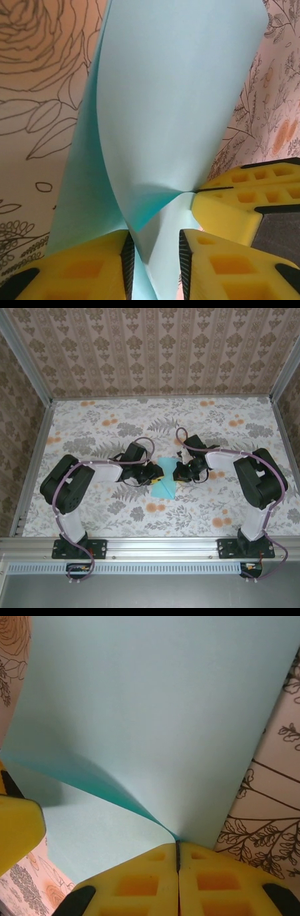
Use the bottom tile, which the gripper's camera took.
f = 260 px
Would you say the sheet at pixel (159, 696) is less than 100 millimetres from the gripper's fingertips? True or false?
true

